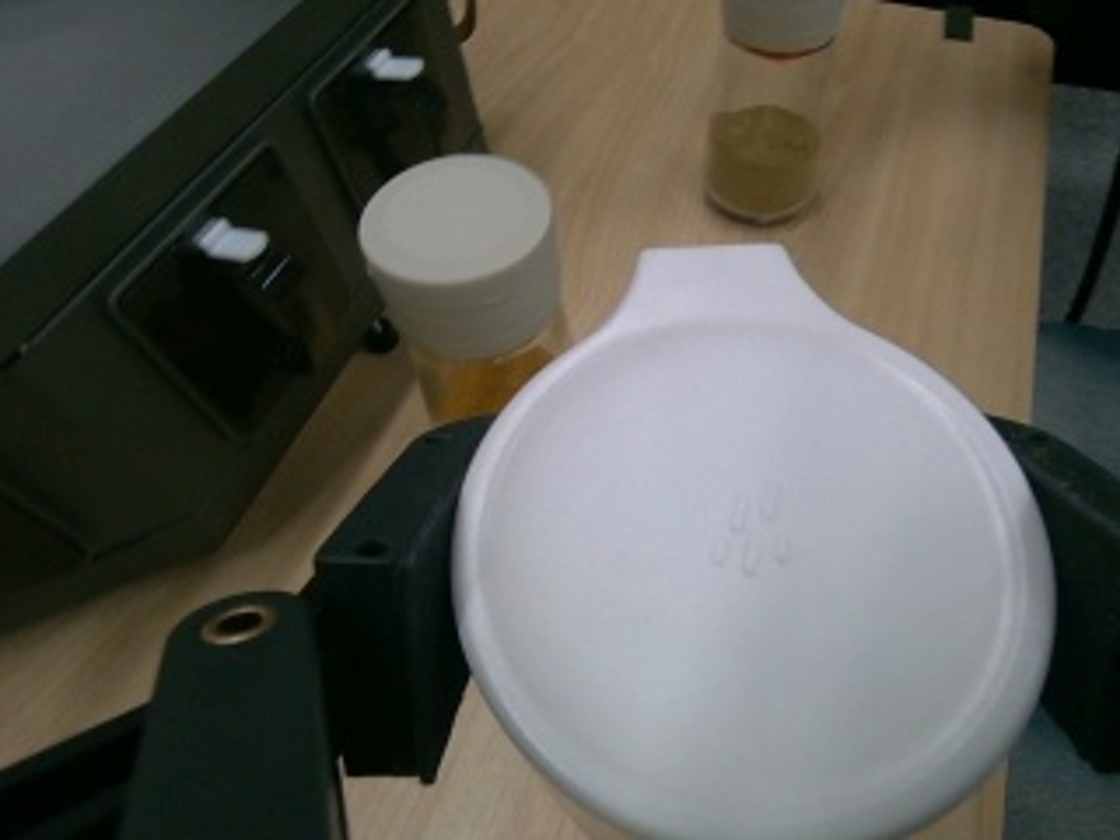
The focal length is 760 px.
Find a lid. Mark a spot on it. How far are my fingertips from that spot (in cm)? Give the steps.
Where the fingertips would meet: at (713, 471), depth ≈ 11.4 cm
Lid: at (747, 474), depth ≈ 8.5 cm
Ahead = object depth - fingertip depth = 8.5 - 11.4 = -2.9 cm
Right of the fingertips ≈ 0.1 cm
Down from the fingertips ≈ -0.2 cm
Total distance = √(ahead² + right² + down²) = √((-2.9)² + 0.1² + (-0.2)²) = 2.9 cm
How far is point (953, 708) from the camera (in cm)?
7.0
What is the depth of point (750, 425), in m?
0.088
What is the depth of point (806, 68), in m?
0.359
